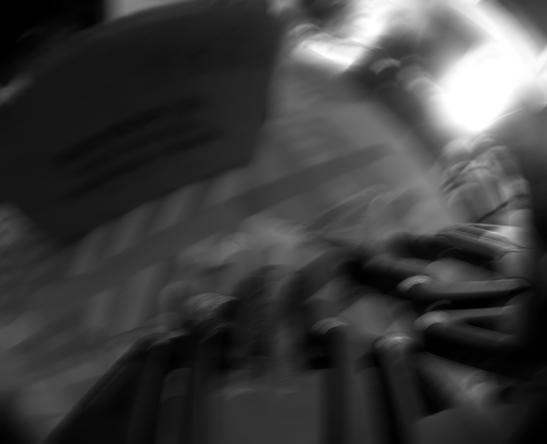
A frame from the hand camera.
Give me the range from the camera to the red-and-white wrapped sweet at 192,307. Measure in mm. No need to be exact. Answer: 129 mm
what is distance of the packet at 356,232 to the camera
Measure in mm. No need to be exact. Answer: 120 mm
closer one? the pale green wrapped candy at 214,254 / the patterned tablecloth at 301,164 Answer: the pale green wrapped candy
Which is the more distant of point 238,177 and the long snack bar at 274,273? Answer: point 238,177
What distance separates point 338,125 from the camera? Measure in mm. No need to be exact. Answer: 277 mm
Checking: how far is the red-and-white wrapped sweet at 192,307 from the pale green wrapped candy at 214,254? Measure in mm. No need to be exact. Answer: 45 mm
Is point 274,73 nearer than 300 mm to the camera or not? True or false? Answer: true
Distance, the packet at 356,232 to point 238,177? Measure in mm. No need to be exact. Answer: 127 mm
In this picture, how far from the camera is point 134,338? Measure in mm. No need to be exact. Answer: 124 mm
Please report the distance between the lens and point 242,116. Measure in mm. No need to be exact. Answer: 140 mm
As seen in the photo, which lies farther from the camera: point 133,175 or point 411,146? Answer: point 411,146
